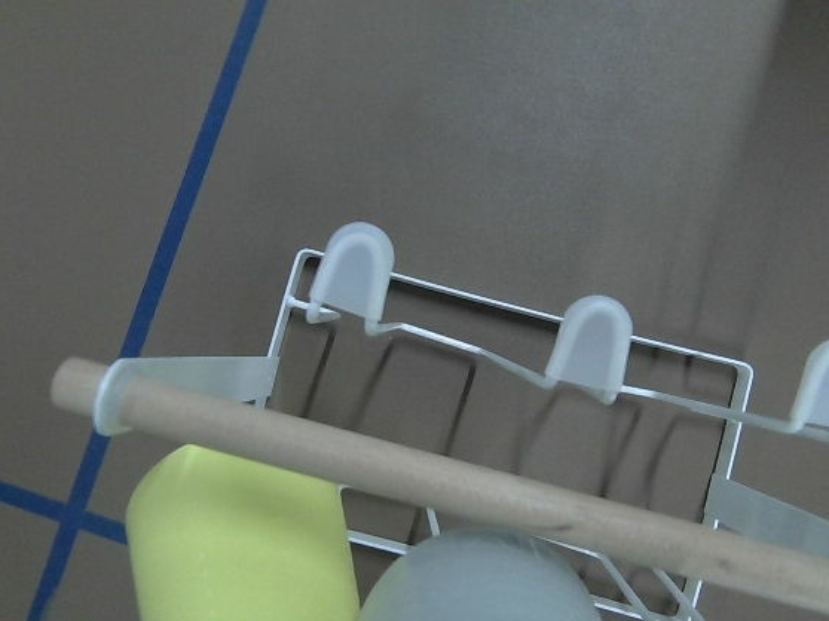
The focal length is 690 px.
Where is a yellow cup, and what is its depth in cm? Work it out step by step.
Position in the image: (244, 571)
Endpoints: (135, 579), (354, 579)
Size in pixels = 354 − 135 = 219 px
Actual size ≈ 6.3 cm
Depth = focal length × actual size ÷ size in pixels = 690 × 6.3 ÷ 219 = 19.8 cm
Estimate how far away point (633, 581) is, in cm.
34.1
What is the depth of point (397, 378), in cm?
34.2
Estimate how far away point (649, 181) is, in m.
0.34
